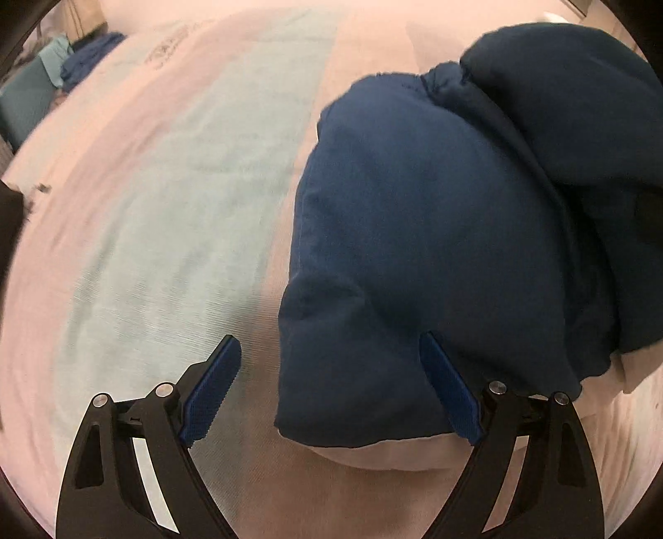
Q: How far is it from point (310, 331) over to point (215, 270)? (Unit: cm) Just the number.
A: 6.5
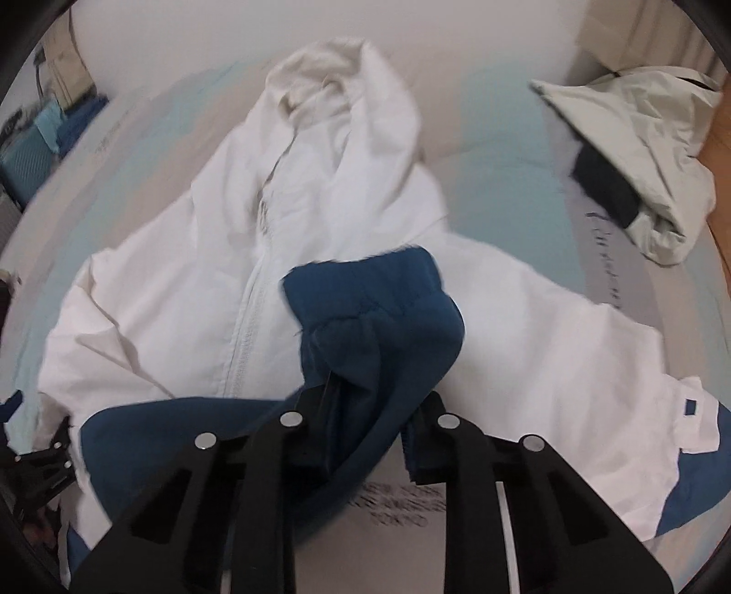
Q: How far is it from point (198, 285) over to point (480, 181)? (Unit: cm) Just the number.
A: 29.4
